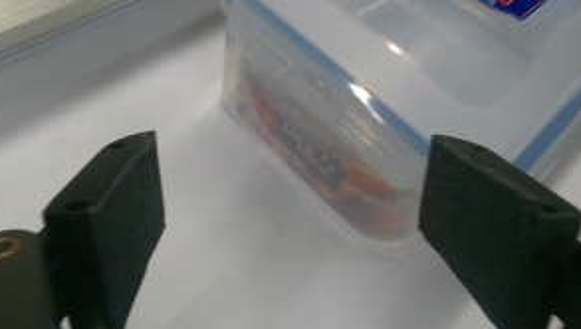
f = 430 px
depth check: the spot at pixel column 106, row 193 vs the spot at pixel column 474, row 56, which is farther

Farther: the spot at pixel column 474, row 56

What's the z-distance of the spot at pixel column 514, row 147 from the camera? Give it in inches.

Approximately 5.4 inches.

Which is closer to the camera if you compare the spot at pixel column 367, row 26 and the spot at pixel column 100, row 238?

The spot at pixel column 100, row 238 is closer to the camera.

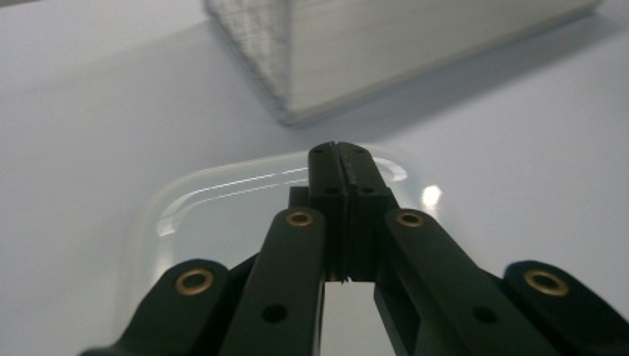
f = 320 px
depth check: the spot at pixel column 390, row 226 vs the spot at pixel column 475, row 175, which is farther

Farther: the spot at pixel column 475, row 175

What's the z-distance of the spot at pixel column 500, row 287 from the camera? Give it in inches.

Approximately 2.4 inches.

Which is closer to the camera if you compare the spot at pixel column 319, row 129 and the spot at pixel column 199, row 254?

The spot at pixel column 199, row 254 is closer to the camera.

